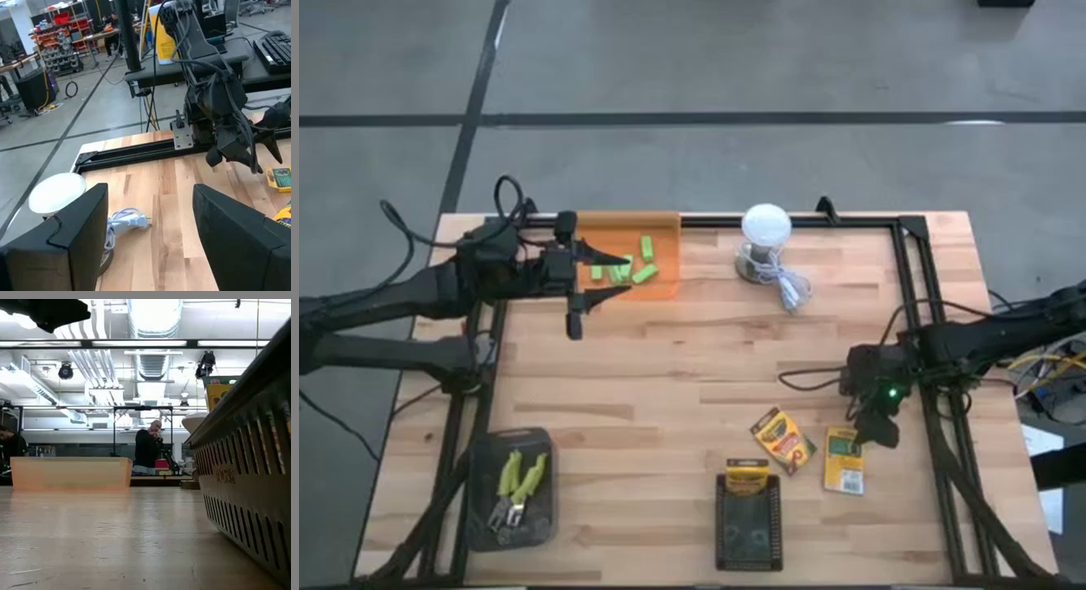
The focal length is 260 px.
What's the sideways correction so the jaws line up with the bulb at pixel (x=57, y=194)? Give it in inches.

left by 4.6 in

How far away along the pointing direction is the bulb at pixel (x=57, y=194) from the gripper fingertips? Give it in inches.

10.2 in

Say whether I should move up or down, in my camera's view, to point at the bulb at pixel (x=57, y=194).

down

